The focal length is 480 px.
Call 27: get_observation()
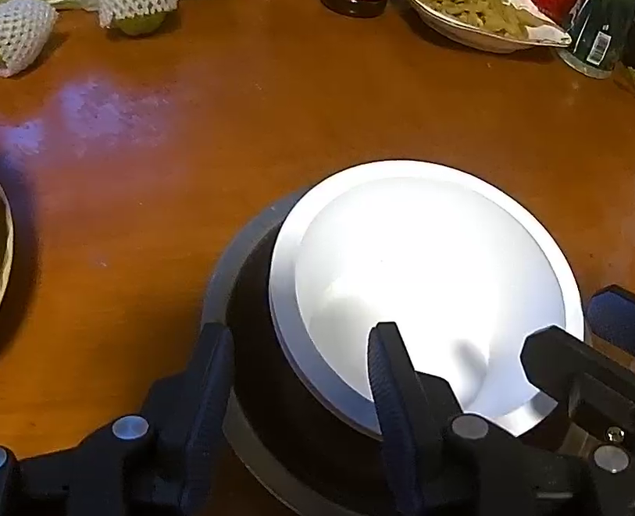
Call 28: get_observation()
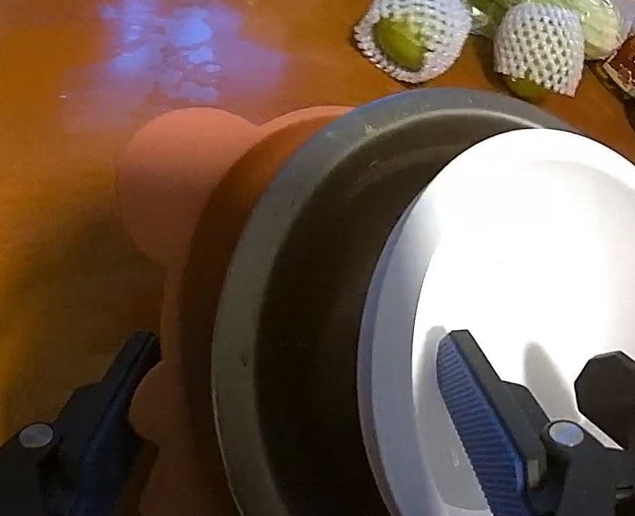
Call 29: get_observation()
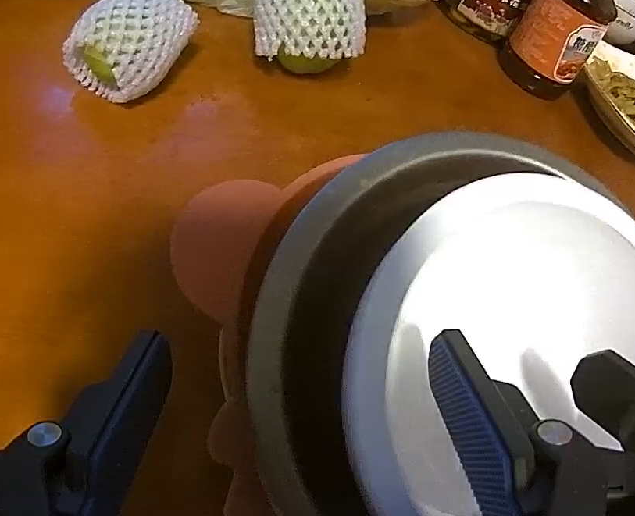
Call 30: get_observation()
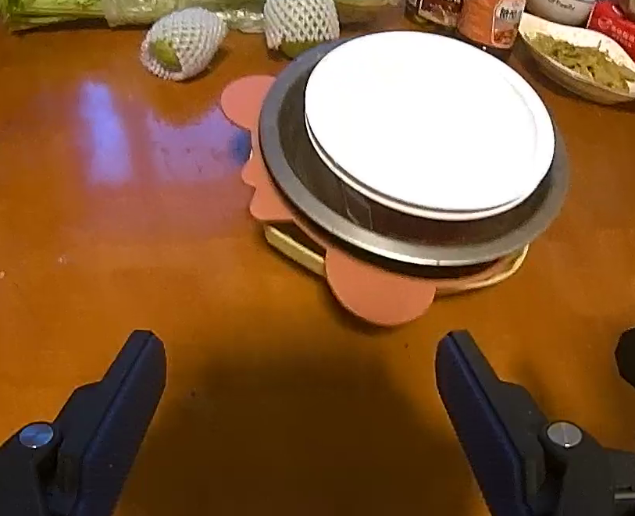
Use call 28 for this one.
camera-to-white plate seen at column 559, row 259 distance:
0.124 m.
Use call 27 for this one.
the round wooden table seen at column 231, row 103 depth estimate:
0.288 m.
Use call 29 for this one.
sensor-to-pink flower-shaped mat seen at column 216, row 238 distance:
0.133 m.
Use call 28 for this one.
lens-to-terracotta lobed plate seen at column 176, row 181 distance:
0.105 m.
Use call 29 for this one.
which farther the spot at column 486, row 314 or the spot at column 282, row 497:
The spot at column 486, row 314.
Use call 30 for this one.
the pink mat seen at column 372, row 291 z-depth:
0.189 m.
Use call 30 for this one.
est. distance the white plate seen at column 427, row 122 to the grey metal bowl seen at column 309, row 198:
0.058 m.
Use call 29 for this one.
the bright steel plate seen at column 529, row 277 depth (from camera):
0.128 m.
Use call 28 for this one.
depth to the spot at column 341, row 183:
0.101 m.
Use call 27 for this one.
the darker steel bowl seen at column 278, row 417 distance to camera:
0.134 m.
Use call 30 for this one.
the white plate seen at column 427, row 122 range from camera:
0.190 m.
